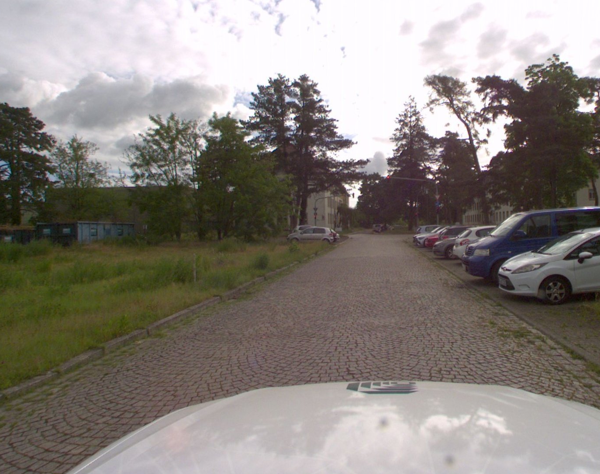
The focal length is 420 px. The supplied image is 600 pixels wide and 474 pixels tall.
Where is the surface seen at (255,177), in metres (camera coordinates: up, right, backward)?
(4.76, -3.18, -35.01)

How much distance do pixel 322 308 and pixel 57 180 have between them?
65.4m

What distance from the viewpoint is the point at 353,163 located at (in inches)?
2143

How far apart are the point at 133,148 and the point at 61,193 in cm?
3406

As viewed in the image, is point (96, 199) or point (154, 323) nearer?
point (154, 323)

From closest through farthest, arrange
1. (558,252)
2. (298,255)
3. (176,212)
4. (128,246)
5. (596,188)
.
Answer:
(558,252) → (298,255) → (128,246) → (176,212) → (596,188)

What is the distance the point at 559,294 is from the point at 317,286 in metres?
5.82

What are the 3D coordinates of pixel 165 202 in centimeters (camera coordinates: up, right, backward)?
(250, -912, -3239)

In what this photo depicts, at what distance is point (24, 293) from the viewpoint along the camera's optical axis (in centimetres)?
1023

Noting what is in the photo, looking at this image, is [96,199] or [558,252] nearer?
[558,252]

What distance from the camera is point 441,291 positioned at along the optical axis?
9.75m

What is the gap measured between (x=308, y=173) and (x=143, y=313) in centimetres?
5042

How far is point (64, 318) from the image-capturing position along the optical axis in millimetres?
7860

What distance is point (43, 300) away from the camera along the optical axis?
9.63 meters

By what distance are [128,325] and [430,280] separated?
7.77 m

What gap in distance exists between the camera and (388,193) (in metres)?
76.1

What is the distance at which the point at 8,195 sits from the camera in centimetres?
5852

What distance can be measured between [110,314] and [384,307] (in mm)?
4802

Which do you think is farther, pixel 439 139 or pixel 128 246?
pixel 439 139

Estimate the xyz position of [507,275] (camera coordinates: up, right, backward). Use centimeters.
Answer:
(-80, 436, -826)

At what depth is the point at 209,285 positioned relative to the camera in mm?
11132

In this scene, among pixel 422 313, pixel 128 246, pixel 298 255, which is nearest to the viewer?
pixel 422 313

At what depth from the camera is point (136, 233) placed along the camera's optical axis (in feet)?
109
